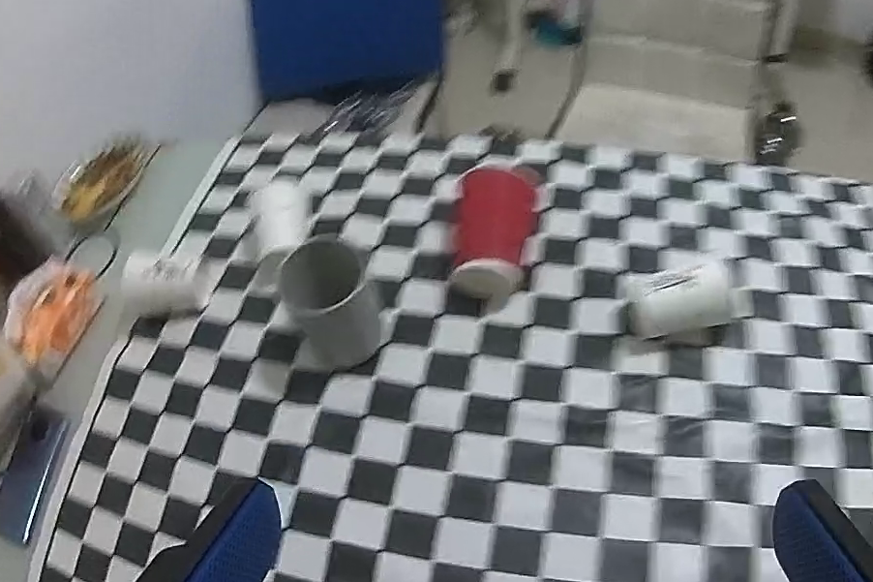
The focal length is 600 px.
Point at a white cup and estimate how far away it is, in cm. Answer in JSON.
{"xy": [676, 300], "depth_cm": 53.0}
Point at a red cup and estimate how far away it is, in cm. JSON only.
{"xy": [495, 231], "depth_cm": 56.3}
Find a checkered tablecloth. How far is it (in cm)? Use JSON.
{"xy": [529, 450], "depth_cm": 50.9}
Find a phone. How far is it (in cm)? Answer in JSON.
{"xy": [31, 478], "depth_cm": 46.8}
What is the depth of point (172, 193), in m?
0.712
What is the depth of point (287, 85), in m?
1.278
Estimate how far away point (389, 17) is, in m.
1.227
